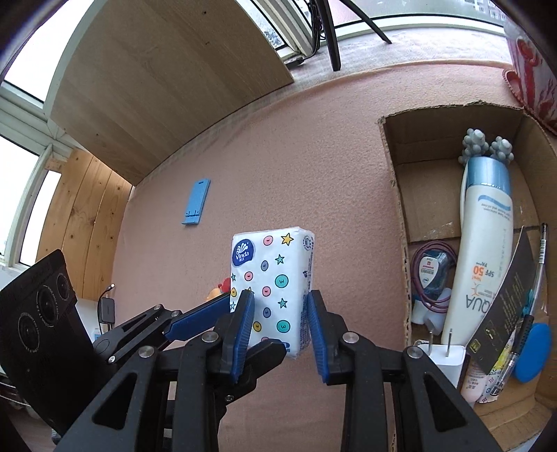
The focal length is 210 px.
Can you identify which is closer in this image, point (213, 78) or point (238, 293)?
point (238, 293)

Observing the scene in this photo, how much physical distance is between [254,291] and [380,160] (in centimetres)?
17.6

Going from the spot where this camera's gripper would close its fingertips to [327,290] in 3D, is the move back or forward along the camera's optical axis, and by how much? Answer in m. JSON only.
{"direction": "forward", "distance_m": 0.057}

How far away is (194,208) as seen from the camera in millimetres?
314

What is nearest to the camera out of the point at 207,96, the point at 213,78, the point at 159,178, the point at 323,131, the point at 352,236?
the point at 352,236

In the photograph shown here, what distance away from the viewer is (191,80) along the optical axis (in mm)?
291

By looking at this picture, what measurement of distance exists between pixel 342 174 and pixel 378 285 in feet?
0.386

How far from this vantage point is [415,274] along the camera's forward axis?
0.131m

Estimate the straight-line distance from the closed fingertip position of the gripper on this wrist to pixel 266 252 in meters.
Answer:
0.032

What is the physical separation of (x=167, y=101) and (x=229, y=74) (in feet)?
0.468

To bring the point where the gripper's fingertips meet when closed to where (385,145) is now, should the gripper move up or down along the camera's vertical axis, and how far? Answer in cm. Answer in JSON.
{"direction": "up", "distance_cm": 10.2}

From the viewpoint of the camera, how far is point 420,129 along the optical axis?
5.17 inches

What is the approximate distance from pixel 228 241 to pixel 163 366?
0.682ft

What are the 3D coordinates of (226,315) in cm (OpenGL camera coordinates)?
(-2.5, -3.5, -9.6)

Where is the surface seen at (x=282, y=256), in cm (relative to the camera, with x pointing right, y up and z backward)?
(0.2, -0.8, -11.8)

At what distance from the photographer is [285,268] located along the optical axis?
0.116 m

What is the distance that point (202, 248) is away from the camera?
0.286 meters

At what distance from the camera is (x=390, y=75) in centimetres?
20.7

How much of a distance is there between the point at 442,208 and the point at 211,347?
0.630 feet

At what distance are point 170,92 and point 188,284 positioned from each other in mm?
366

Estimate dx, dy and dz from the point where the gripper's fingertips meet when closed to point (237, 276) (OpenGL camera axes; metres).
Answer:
(-0.027, 0.014, -0.002)

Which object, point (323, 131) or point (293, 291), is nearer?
point (293, 291)

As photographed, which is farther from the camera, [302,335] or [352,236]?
[352,236]

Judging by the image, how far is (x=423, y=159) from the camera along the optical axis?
0.159m

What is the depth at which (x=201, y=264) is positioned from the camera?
27.9 cm

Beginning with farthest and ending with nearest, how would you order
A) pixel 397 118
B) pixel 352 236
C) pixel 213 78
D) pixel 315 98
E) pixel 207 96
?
pixel 207 96
pixel 213 78
pixel 315 98
pixel 352 236
pixel 397 118

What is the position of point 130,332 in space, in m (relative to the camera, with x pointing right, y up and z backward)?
(-0.105, -0.065, -0.114)
